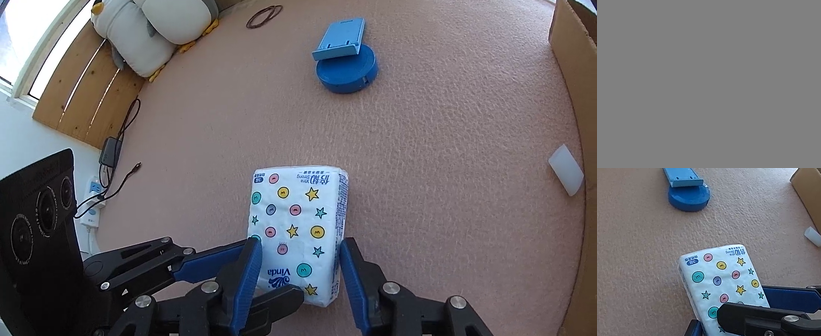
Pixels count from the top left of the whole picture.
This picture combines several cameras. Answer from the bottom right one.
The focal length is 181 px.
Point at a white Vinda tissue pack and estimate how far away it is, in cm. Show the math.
Position in the image: (721, 291)
Edge pixels: (693, 310), (761, 285)
Span in the image = sqrt((761 - 693)^2 + (310 - 285)^2) = 72 px
True span: about 5.2 cm
Distance = focal length * true span / span in the image = 181 * 5.2 / 72 = 13.1 cm
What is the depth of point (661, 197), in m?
0.184
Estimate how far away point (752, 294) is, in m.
0.129
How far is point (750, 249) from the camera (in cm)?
20.0
